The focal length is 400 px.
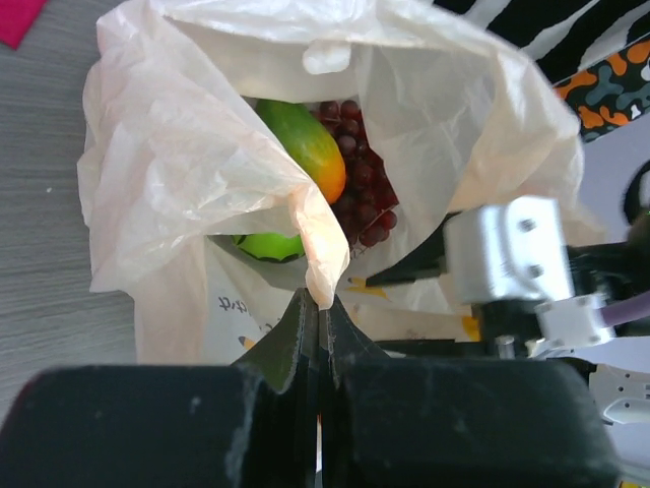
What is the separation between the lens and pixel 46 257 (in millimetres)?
271

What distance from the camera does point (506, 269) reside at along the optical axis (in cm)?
17.2

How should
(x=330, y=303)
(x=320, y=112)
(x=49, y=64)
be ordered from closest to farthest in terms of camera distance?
(x=330, y=303) < (x=49, y=64) < (x=320, y=112)

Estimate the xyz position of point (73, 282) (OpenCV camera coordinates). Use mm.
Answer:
(-179, 25, 280)

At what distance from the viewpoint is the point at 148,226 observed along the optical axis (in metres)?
0.164

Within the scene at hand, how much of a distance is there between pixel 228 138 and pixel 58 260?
0.199 m

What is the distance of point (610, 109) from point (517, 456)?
27.64 inches

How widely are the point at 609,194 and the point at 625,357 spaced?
1.048ft

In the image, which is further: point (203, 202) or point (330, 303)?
point (203, 202)

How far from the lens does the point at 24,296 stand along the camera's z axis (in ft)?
0.857

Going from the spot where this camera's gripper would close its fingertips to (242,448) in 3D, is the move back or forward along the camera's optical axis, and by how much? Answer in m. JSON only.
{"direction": "back", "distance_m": 0.116}

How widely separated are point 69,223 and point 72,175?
0.035 meters

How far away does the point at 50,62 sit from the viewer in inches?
11.19

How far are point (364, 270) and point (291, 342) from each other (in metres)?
0.337

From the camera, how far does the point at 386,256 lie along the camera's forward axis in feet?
1.386

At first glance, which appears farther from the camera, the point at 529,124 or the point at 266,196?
the point at 529,124

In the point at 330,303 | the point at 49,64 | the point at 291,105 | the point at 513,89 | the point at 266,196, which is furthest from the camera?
the point at 291,105

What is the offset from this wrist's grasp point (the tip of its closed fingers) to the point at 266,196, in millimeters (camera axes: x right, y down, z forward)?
(-19, -37, 4)

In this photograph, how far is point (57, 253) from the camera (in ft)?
0.903

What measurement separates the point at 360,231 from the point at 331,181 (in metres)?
0.061

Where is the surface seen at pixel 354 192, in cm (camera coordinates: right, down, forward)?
(3.0, -5.5, 41.4)

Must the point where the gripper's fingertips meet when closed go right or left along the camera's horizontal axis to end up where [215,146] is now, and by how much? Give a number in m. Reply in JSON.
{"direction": "left", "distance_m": 0.040}

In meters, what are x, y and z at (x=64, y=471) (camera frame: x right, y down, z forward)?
(-0.019, 0.017, 0.029)

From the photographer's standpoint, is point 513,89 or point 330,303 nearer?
point 330,303

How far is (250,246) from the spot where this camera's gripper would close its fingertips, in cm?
20.3

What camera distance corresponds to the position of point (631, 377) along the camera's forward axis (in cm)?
47.4

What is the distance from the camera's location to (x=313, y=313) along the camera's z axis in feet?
0.385
